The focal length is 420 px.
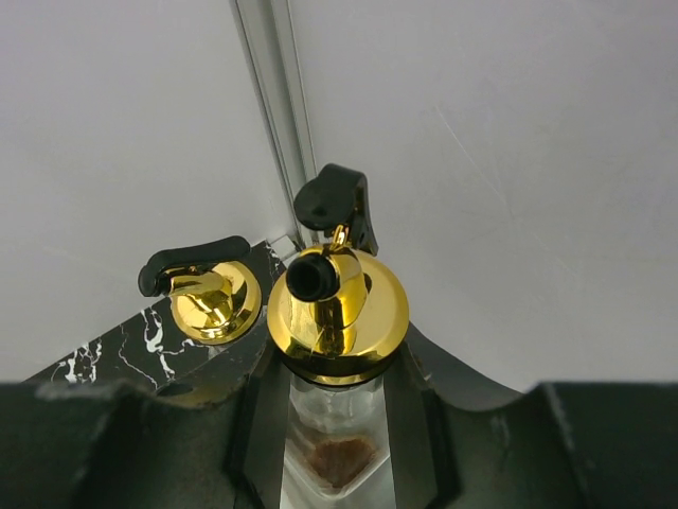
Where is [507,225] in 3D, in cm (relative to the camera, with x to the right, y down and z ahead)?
(8.0, -1.6, 20.1)

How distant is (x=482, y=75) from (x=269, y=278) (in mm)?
347

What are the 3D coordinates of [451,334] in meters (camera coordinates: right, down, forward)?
(0.087, 0.060, 0.331)

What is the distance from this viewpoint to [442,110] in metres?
0.197

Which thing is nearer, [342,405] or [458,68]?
[342,405]

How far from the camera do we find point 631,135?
0.127m

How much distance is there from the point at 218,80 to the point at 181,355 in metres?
0.273

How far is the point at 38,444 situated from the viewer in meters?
0.031

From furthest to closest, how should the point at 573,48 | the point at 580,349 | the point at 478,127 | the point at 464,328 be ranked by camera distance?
1. the point at 464,328
2. the point at 580,349
3. the point at 478,127
4. the point at 573,48

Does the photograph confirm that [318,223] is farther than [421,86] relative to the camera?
No

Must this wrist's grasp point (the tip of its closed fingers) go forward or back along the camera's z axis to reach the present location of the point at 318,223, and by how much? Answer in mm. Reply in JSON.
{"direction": "back", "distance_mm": 48}

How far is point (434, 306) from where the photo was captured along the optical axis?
332mm

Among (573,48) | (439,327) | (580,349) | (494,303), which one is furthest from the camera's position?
(439,327)

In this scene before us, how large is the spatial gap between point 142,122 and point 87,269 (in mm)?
155

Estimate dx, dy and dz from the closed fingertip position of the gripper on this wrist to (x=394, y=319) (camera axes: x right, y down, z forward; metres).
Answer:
(0.014, -0.005, -0.048)

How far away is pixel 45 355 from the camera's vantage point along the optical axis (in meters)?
0.418

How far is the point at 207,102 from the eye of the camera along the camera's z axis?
318 mm

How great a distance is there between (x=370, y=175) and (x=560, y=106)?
171 millimetres

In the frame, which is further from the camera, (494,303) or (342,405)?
(494,303)

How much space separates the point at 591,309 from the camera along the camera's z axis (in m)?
0.182

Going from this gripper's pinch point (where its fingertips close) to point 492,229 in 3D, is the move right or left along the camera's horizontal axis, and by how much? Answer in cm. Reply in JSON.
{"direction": "right", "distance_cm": 7.9}

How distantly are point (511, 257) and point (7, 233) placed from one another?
0.346m

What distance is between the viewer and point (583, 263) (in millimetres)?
173

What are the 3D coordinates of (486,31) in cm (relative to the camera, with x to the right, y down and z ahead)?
(5.3, -8.4, 15.2)

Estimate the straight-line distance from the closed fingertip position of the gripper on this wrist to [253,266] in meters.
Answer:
0.343

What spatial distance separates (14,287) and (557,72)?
40.8 centimetres

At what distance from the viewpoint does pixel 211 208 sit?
16.00 inches
